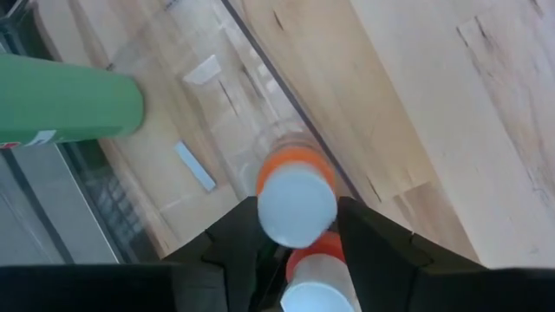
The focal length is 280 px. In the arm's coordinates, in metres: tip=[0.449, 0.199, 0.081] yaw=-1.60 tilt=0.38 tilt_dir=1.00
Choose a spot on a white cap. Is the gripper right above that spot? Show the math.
White cap: at (297, 202)
Spot straight below the gripper: (305, 208)
Gap right in the picture ≈ 0.003 m
Gap up in the picture ≈ 0.008 m
Picture right, in the arm's axes = (cos(yaw), sin(yaw)) = (cos(-1.60), sin(-1.60)) = (-0.029, -1.000)
Picture up, in the arm's axes = (-sin(yaw), cos(yaw)) = (1.000, -0.029)
Move = gap right × picture right + gap up × picture up = 0.003 × (-0.029, -1.000) + 0.008 × (1.000, -0.029) = (0.008, -0.003) m
Target = tip + move = (0.449, 0.199) + (0.008, -0.003) = (0.457, 0.196) m
Length of the move = √(0.008² + (-0.003)²) = 0.009 m
Lined up (within 0.02 m)? 0.009 < 0.02, so yes
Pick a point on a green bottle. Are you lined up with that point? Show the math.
Green bottle: at (68, 103)
Spot straight below the gripper: (305, 208)
Gap right in the picture ≈ -0.143 m
Gap up in the picture ≈ 0.043 m
Picture right, in the arm's axes = (cos(yaw), sin(yaw)) = (cos(-1.60), sin(-1.60)) = (-0.029, -1.000)
Picture up, in the arm's axes = (-sin(yaw), cos(yaw)) = (1.000, -0.029)
Move = gap right × picture right + gap up × picture up = -0.143 × (-0.029, -1.000) + 0.043 × (1.000, -0.029) = (0.047, 0.142) m
Target = tip + move = (0.449, 0.199) + (0.047, 0.142) = (0.496, 0.341) m
Length of the move = √(0.047² + 0.142²) = 0.150 m
Lined up (within 0.02 m)? 0.150 ≥ 0.02, so no
